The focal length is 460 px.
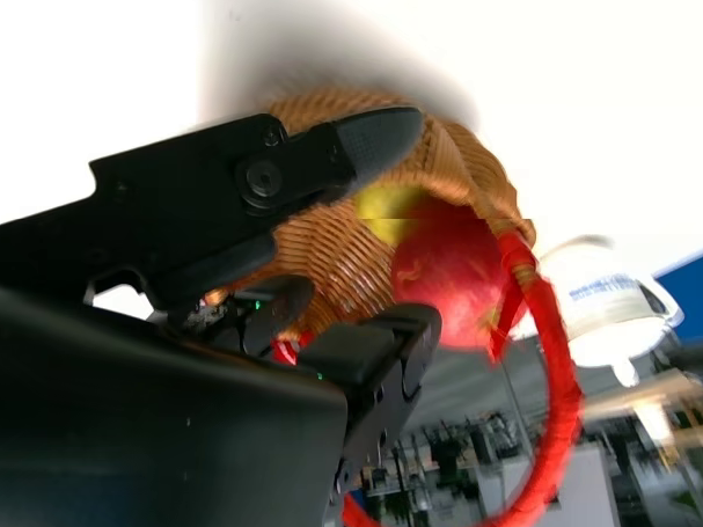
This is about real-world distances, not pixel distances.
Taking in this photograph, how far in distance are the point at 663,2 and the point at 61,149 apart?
0.335 meters

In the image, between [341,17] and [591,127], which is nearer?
[341,17]

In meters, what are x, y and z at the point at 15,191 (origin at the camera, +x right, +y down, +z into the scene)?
(-0.191, -0.041, 0.255)

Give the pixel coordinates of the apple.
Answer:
(448, 256)

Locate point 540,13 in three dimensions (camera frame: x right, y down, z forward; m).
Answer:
(0.101, -0.135, 0.244)

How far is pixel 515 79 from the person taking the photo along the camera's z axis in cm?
28.0

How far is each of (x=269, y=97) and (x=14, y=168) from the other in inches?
5.60

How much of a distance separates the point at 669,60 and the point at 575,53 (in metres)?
0.069

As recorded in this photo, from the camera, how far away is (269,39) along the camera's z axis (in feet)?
0.713

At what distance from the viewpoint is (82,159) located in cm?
24.8

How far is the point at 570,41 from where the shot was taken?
0.863ft

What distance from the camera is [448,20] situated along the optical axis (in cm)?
23.3

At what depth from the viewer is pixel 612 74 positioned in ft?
0.947

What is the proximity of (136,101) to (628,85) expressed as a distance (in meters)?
0.300

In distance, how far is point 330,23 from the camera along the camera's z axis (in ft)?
0.718

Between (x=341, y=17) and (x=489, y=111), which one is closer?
(x=341, y=17)

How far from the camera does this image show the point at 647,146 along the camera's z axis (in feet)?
1.180
